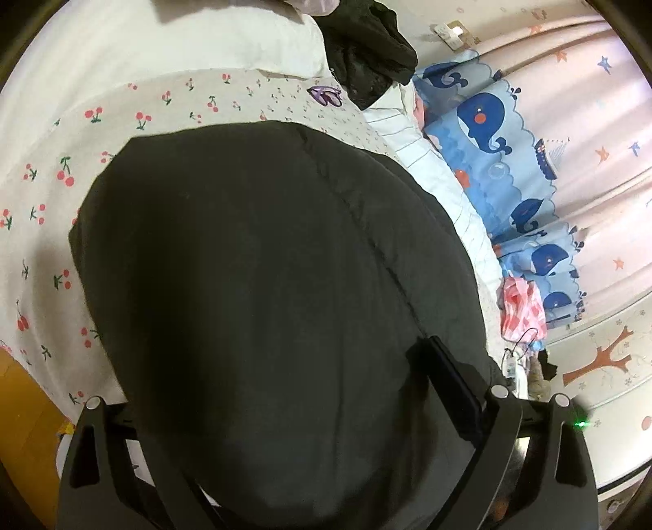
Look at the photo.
In camera coordinates, pixel x=382, y=145 has a depth of 557 mm.
In camera coordinates, pixel x=253, y=107 has a depth of 234 mm.
In camera coordinates, pixel x=472, y=141 has a depth of 809 mm.
In camera coordinates, pixel x=172, y=95 has a depth of 138 mm.
In camera coordinates, pixel x=173, y=90 has a depth of 138 mm.
